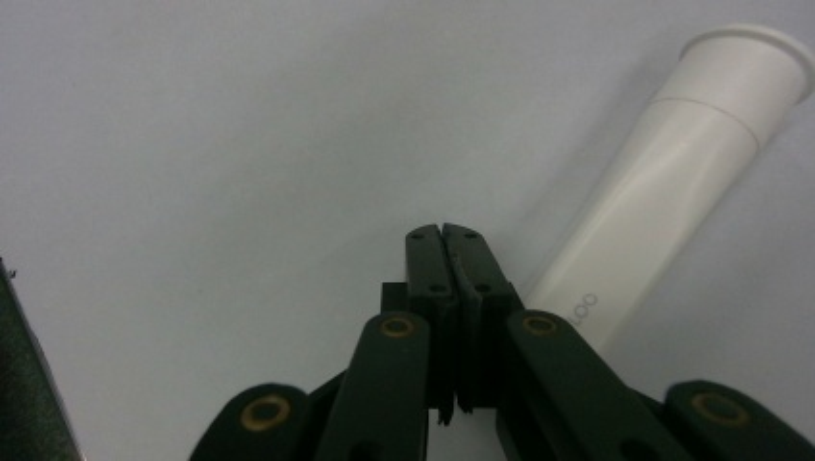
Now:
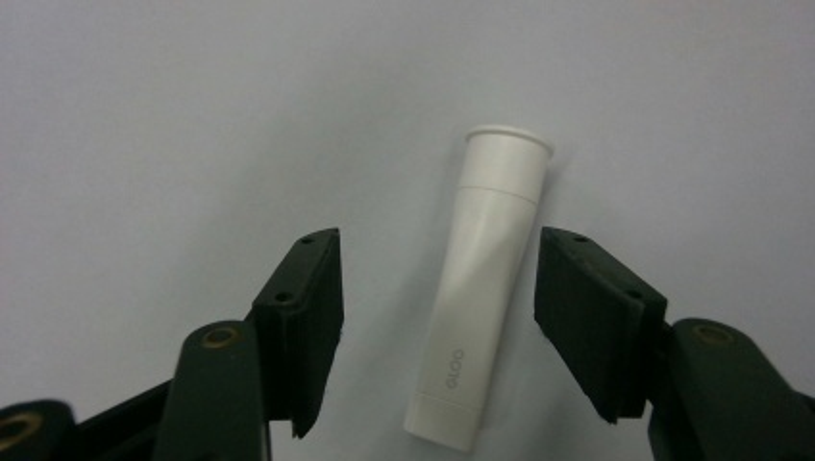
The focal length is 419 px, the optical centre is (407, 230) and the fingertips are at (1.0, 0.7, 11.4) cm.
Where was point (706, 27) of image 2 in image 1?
out of view
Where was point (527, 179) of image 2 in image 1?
[766, 108]
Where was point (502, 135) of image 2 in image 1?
[759, 41]
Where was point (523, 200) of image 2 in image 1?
[750, 135]
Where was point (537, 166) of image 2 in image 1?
[785, 96]
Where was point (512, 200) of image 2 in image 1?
[736, 129]
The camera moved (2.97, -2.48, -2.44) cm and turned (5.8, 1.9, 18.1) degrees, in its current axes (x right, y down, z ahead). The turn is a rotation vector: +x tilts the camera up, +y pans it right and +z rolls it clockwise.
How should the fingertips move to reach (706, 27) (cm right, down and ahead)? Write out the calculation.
Match in image 1: out of view, so can't triangulate
Depth ≈ 13.7 cm
Right of the camera = (x − centre x) × depth / focal length = (706 − 407) × 13.7 / 419 = 9.8 cm
Down from the camera = (y − centre y) × depth / focal length = (27 − 230) × 13.7 / 419 = -6.6 cm
From the fingertips = (right, down, depth) − fingertips = (9.8, -6.6, 13.7) − (1.0, 0.7, 11.4) = (8.8, -7.3, 2.3) cm
Would the fingertips close on that exact spot? no
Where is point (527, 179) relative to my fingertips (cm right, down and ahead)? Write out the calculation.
Match in image 1: (766, 108)
Lens distortion: small
Without the rotation = (766, 108) rotated by (-5.8, -1.9, -18.1) degrees = (685, 59)
Parallax in x = 685 − 527 = 158 px
Pixels from centre = 685 − 407 = 278 px
Depth = (focal length × move right − pixels from centre × move ahead) / parallax = (419 × 2.97 − 278 × (-2.44)) / 158 = (1244.43 − (-678.32)) / 158 = 1922.75 / 158 = 12.2 cm
Right of the camera = (x − centre x) × depth / focal length = (527 − 407) × 12.2 / 419 = 3.5 cm
Down from the camera = (y − centre y) × depth / focal length = (179 − 230) × 12.2 / 419 = -1.5 cm
From the fingertips = (right, down, depth) − fingertips = (3.5, -1.5, 12.2) − (1.0, 0.7, 11.4) = (2.5, -2.2, 0.8) cm
Would the fingertips close on that exact spot? no
